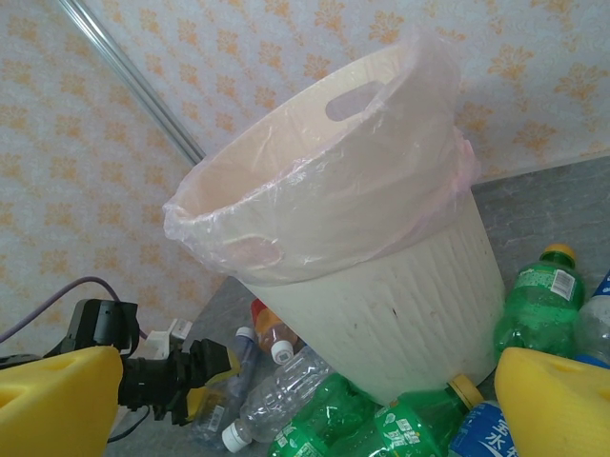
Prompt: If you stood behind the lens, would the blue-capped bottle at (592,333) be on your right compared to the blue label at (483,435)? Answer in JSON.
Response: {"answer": "yes"}

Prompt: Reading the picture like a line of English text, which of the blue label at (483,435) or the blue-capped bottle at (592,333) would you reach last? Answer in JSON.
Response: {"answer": "the blue-capped bottle"}

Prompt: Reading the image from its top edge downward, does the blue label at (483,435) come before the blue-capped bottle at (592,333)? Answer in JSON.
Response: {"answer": "no"}

